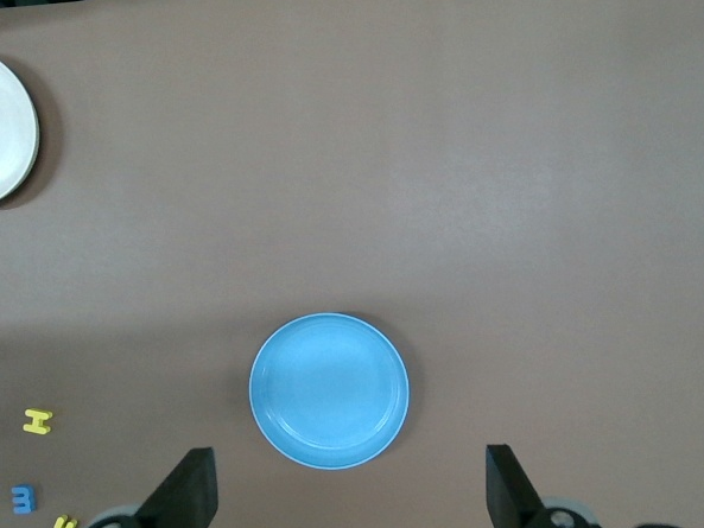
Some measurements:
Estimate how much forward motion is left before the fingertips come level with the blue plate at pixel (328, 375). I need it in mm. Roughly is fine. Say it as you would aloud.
Four hundred ten millimetres.
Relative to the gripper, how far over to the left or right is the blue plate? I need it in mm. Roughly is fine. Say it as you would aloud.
Fifty-four millimetres to the left.
